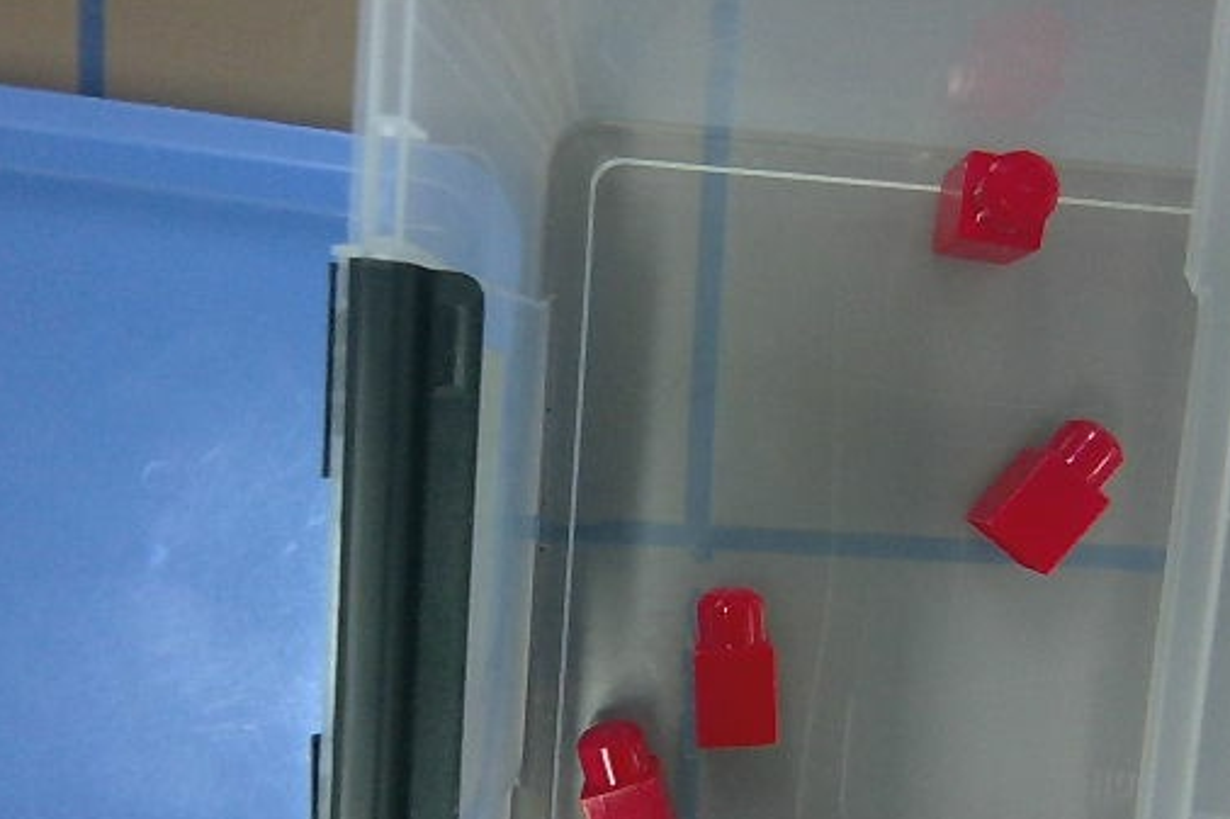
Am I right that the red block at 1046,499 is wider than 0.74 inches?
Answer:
yes
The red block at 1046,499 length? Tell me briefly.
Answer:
The object referred to as the red block at 1046,499 is roughly 2.3 inches long.
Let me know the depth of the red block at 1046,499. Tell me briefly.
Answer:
The depth of the red block at 1046,499 is 16.2 inches.
